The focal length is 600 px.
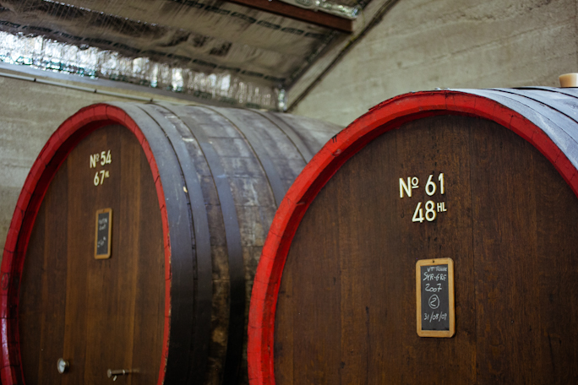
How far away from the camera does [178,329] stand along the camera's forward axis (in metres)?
2.35

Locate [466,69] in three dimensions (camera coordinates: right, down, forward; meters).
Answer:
(1.41, -0.97, 4.78)

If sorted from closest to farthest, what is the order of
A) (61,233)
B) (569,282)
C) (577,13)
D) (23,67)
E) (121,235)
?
1. (569,282)
2. (121,235)
3. (61,233)
4. (577,13)
5. (23,67)

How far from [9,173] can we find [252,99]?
2.40 metres

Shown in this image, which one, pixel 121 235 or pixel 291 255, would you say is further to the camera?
pixel 121 235

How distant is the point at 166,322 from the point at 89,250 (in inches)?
34.4

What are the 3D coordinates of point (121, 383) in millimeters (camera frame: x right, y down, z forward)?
(-745, 850, 2673)

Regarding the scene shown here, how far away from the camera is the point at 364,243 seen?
201 cm

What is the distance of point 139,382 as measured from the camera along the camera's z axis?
2579 mm

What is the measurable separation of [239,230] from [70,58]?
10.7 feet

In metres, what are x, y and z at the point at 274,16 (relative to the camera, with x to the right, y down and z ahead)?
(-0.13, -1.59, 5.45)

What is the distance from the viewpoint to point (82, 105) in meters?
5.23

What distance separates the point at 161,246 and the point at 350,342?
0.94 m

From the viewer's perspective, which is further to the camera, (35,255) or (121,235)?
(35,255)

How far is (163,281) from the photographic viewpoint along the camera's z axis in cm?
250

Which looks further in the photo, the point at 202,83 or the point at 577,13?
the point at 202,83

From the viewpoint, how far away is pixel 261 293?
2247 millimetres

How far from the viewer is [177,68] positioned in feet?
18.6

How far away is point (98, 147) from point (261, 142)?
850 mm

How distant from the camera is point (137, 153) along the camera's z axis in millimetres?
2799

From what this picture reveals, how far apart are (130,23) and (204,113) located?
2.32 metres

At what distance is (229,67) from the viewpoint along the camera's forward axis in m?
5.89

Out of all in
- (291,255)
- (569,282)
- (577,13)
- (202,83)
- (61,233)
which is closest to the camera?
(569,282)
